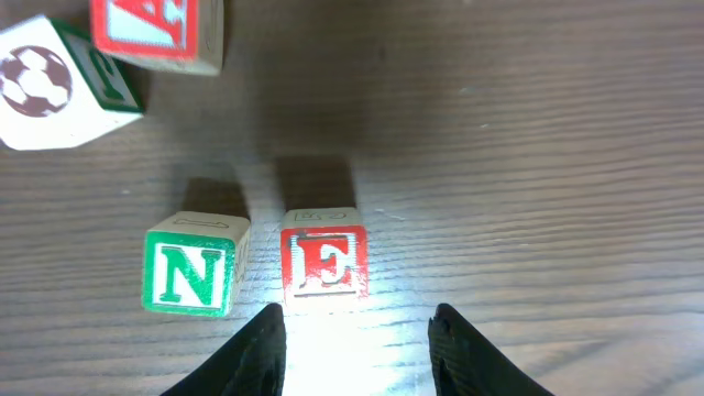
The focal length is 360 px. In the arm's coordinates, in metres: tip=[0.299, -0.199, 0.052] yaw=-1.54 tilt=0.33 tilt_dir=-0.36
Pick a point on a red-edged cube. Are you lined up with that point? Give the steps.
Red-edged cube: pixel (323, 232)
Spot straight below the gripper: (340, 278)
Error right in the picture ≈ -0.006 m
Error up in the picture ≈ 0.017 m
Picture right, in the arm's axes = (cos(yaw), sin(yaw)) = (cos(-1.54), sin(-1.54)) = (0.031, -1.000)
Picture up, in the arm's axes = (-sin(yaw), cos(yaw)) = (1.000, 0.031)
Move = error right × picture right + error up × picture up = -0.006 × (0.031, -1.000) + 0.017 × (1.000, 0.031) = (0.017, 0.007) m
Goal = tip + move = (0.299, -0.199) + (0.017, 0.007) = (0.316, -0.192) m
Distance to move = √(0.017² + 0.007²) = 0.018 m
Lined up (within 0.02 m)? 0.018 < 0.02, so yes
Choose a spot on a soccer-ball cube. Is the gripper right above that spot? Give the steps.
Soccer-ball cube: pixel (64, 87)
Spot straight below the gripper: (340, 278)
Error right in the picture ≈ -0.084 m
Error up in the picture ≈ 0.065 m
Picture right, in the arm's axes = (cos(yaw), sin(yaw)) = (cos(-1.54), sin(-1.54)) = (0.031, -1.000)
Picture up, in the arm's axes = (-sin(yaw), cos(yaw)) = (1.000, 0.031)
Move = error right × picture right + error up × picture up = -0.084 × (0.031, -1.000) + 0.065 × (1.000, 0.031) = (0.062, 0.086) m
Goal = tip + move = (0.299, -0.199) + (0.062, 0.086) = (0.361, -0.113) m
Distance to move = √(0.062² + 0.086²) = 0.106 m
Lined up (within 0.02 m)? 0.106 ≥ 0.02, so no
